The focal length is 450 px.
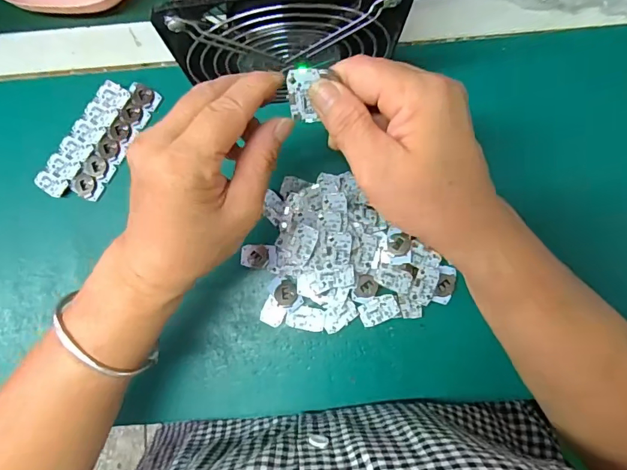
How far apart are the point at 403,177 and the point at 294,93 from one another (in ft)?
0.246

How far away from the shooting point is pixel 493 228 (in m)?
0.229

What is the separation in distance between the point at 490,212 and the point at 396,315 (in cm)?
14.7

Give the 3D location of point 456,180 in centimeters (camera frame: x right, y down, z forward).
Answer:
(6.7, -2.6, 21.5)

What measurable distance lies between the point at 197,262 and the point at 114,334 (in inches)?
2.44

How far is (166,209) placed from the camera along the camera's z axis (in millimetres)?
216

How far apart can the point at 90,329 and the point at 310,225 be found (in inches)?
6.46

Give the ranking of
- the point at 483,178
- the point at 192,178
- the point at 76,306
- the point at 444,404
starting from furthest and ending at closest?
1. the point at 444,404
2. the point at 76,306
3. the point at 483,178
4. the point at 192,178

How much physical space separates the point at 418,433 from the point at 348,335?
10.2cm

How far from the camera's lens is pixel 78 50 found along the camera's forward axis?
39.8 centimetres

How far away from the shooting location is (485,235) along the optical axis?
0.748ft

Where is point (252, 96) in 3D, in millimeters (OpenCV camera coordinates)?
(-30, -68, 221)

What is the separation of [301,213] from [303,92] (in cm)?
11.9

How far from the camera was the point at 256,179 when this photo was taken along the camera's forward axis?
23.6cm

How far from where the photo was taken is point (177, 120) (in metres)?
0.215

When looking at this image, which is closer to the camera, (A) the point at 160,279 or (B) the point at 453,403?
(A) the point at 160,279

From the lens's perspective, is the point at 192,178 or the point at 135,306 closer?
the point at 192,178

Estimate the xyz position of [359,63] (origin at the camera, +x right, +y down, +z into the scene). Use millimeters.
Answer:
(23, -85, 225)

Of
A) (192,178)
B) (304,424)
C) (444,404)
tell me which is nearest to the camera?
(192,178)

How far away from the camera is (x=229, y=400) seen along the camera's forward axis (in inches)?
14.09

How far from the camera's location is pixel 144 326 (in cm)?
25.3

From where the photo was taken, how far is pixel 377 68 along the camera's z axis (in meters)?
0.221
